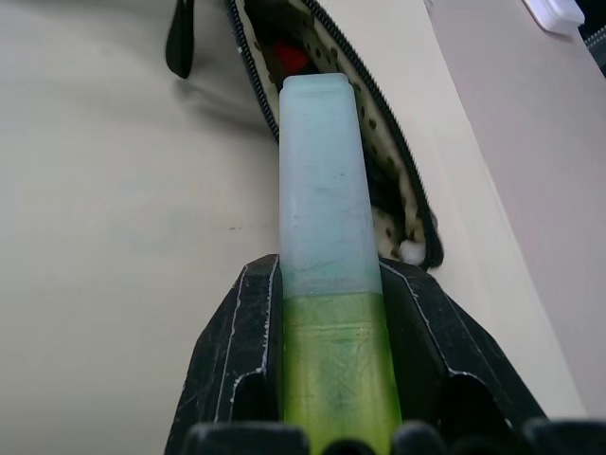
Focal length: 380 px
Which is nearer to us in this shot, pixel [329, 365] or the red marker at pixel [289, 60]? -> Pixel [329, 365]
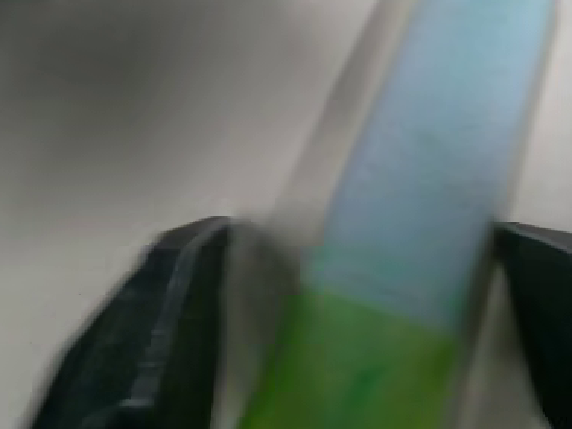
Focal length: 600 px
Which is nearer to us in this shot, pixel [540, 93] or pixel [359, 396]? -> Pixel [359, 396]
